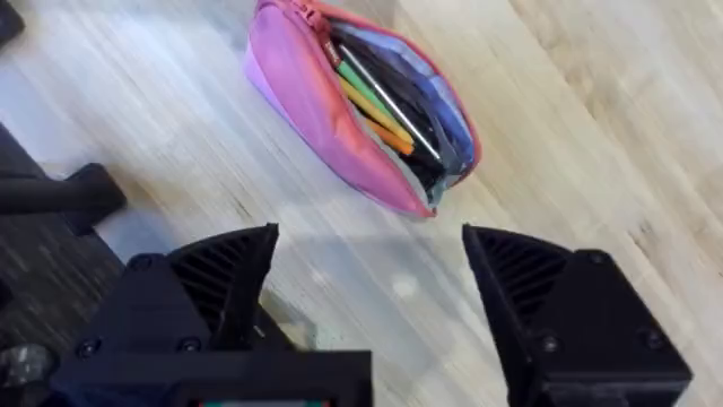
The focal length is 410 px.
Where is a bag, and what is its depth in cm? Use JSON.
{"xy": [311, 107], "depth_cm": 33.5}
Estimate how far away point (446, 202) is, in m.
0.412
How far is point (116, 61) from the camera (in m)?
0.377
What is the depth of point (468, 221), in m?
0.415
